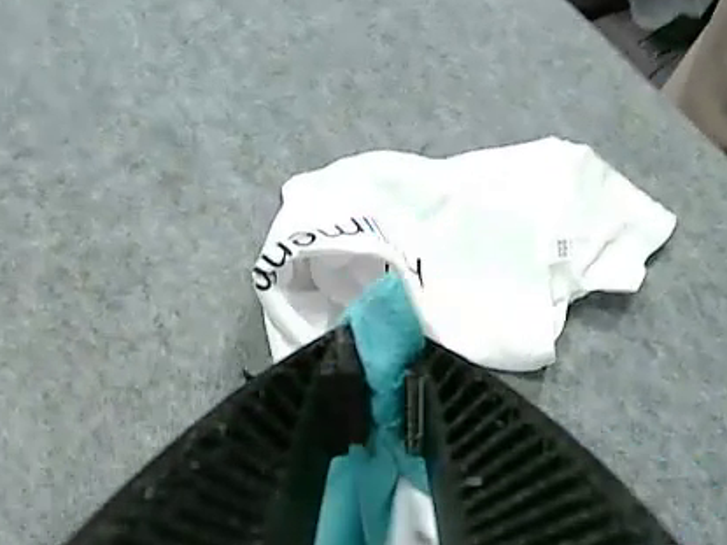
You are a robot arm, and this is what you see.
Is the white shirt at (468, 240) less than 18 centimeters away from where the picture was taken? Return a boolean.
False
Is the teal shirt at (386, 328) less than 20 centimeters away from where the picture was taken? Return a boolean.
True
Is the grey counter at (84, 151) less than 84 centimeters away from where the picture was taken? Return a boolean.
True
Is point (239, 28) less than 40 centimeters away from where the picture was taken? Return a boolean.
False
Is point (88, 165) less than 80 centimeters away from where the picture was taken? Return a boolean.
True
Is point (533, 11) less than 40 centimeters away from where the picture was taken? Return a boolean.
False
